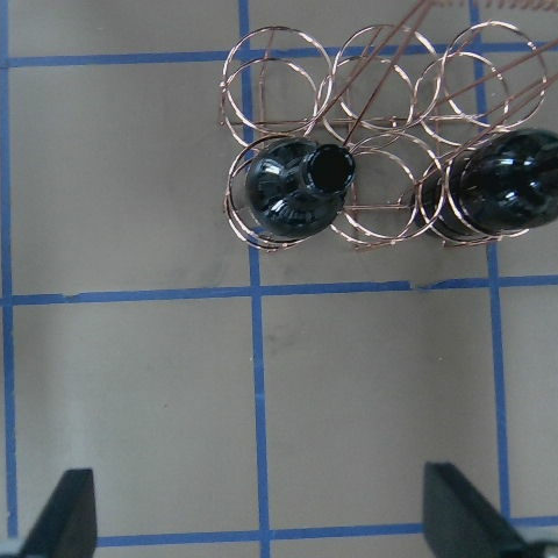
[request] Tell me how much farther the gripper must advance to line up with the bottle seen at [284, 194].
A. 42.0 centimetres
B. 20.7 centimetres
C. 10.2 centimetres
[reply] B
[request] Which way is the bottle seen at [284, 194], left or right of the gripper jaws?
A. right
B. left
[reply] A
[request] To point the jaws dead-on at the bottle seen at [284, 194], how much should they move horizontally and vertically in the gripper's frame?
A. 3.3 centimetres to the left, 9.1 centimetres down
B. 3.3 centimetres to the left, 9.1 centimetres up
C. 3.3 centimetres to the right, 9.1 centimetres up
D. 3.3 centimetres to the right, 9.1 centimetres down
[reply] C
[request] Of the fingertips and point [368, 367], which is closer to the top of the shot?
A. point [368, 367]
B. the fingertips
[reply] A
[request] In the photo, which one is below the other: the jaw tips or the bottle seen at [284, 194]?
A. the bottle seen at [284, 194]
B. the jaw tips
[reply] B
